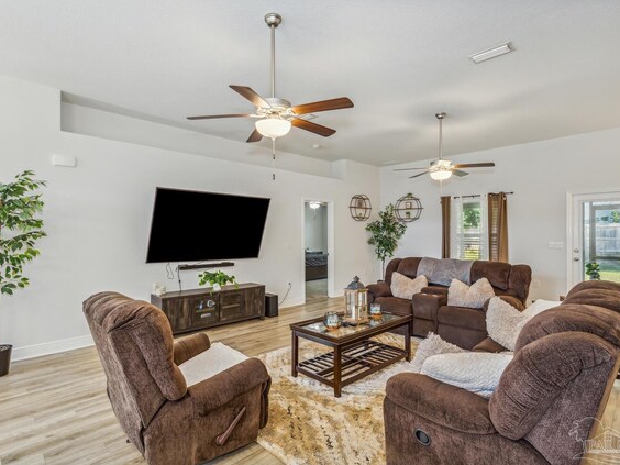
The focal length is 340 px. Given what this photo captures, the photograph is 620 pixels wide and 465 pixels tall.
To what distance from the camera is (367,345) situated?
153 inches

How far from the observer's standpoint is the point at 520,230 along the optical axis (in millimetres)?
6369

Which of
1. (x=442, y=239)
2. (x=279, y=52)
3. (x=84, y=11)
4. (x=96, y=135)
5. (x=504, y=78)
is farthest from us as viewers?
(x=442, y=239)

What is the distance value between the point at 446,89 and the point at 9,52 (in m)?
4.30

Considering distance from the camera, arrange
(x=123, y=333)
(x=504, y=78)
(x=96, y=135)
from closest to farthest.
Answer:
(x=123, y=333) → (x=504, y=78) → (x=96, y=135)

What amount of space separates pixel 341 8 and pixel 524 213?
5440mm

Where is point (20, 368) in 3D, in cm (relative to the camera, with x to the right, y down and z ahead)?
(-289, 136, 335)

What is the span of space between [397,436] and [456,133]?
500cm

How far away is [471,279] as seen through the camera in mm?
4706

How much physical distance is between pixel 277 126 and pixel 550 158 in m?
5.52

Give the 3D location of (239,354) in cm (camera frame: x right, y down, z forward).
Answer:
(-52, 89, 250)

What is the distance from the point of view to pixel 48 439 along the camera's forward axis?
7.29 ft

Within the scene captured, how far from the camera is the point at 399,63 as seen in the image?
129 inches

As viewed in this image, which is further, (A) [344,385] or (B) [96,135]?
(B) [96,135]

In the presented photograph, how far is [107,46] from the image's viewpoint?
9.58 ft

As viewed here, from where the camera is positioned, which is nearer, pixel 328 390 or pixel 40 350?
pixel 328 390

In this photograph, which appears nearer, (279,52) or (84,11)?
(84,11)

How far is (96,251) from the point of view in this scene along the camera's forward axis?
4.12 meters

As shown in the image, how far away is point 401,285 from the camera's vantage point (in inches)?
192

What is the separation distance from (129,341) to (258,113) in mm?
1865

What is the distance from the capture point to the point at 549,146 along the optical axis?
19.8ft

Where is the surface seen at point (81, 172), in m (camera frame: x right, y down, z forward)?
(-2.69, -0.71, 3.99)

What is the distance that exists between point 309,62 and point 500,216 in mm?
4963
